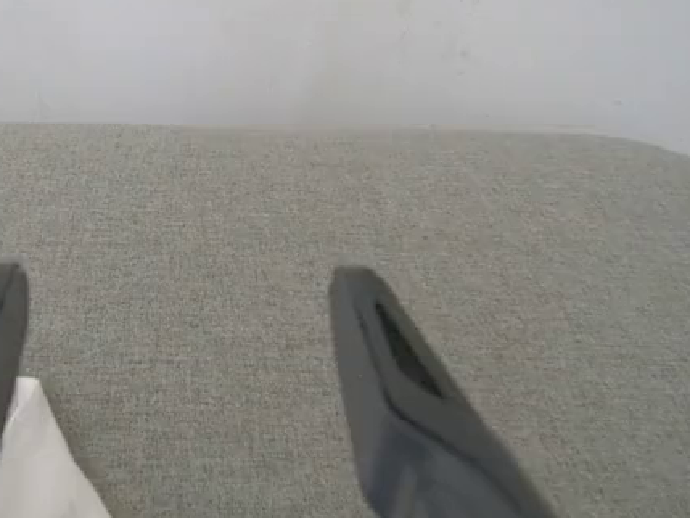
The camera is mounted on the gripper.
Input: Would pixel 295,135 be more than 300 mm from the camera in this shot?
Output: Yep.
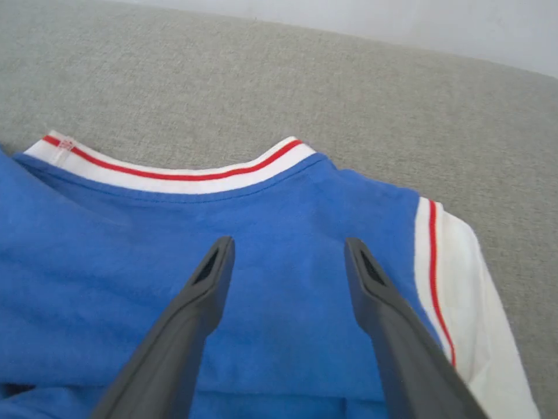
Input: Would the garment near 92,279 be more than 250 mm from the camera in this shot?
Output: Nope.
